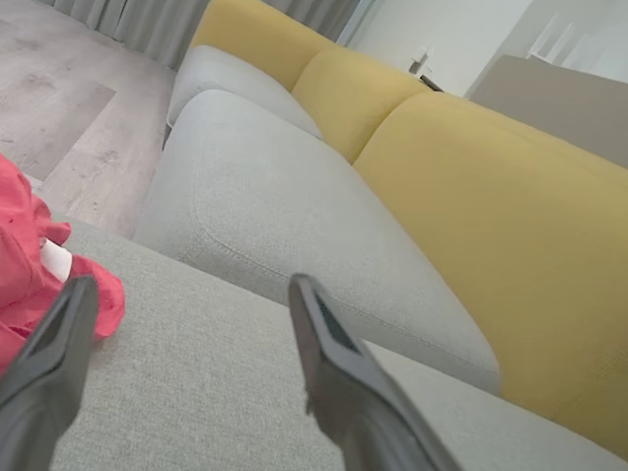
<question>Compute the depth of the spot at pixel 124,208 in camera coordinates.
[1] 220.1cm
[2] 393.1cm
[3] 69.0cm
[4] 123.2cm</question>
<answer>4</answer>
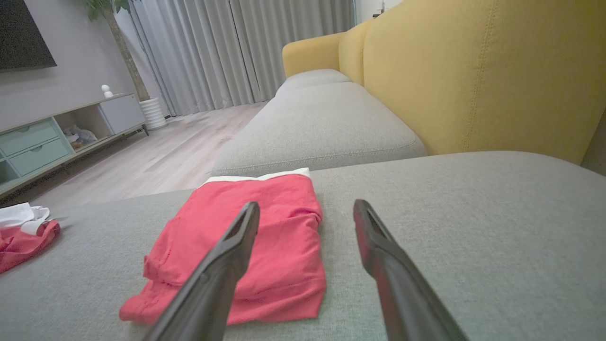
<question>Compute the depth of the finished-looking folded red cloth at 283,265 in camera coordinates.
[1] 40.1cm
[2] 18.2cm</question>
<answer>2</answer>
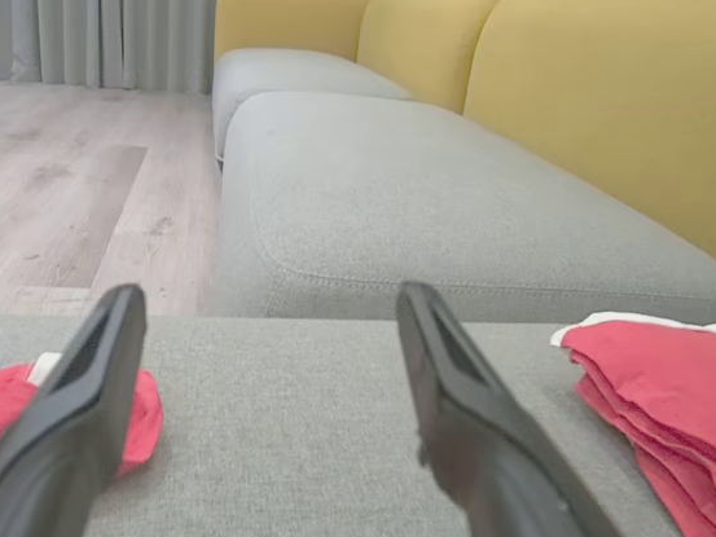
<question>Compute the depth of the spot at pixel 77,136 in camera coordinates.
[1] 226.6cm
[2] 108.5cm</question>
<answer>1</answer>
